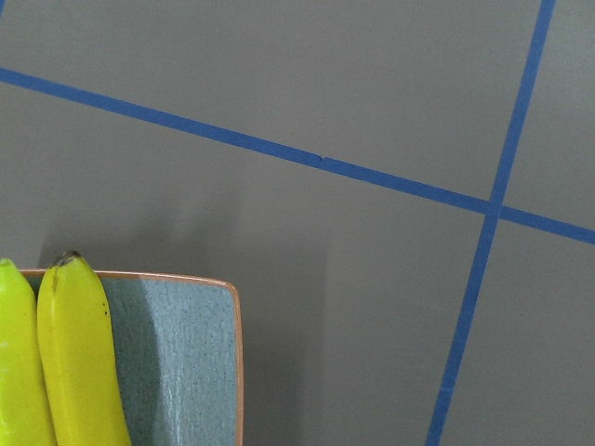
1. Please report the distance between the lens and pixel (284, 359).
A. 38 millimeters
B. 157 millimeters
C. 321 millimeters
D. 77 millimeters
C
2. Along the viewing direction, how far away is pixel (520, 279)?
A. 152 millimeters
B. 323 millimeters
B
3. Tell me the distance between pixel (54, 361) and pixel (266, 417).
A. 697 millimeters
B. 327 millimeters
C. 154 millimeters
C
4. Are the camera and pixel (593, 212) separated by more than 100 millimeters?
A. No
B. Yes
B
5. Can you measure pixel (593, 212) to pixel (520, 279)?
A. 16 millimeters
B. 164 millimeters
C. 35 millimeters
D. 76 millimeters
D
